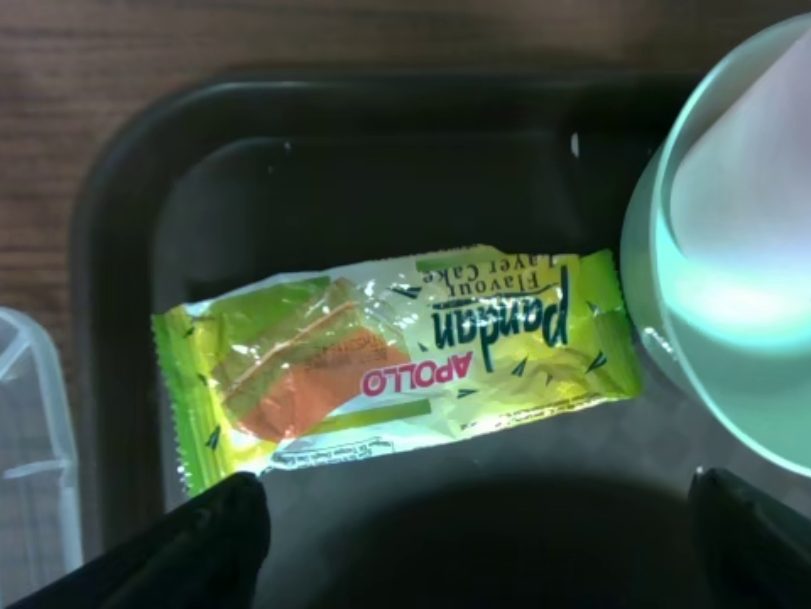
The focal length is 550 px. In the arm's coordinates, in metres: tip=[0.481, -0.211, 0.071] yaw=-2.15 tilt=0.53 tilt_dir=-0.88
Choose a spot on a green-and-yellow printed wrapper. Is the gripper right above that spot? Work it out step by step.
Green-and-yellow printed wrapper: at (364, 361)
Spot straight below the gripper: (436, 437)
Offset right in the picture ≈ -0.020 m
Offset up in the picture ≈ 0.022 m
Picture right, in the arm's axes = (cos(yaw), sin(yaw)) = (cos(-2.15), sin(-2.15)) = (-0.547, -0.837)
Picture up, in the arm's axes = (-sin(yaw), cos(yaw)) = (0.837, -0.547)
Move = offset right × picture right + offset up × picture up = -0.020 × (-0.547, -0.837) + 0.022 × (0.837, -0.547) = (0.029, 0.005) m
Goal = tip + move = (0.481, -0.211) + (0.029, 0.005) = (0.510, -0.206) m
Length of the move = √(0.029² + 0.005²) = 0.029 m
Lined up (within 0.02 m)? 0.029 ≥ 0.02, so no
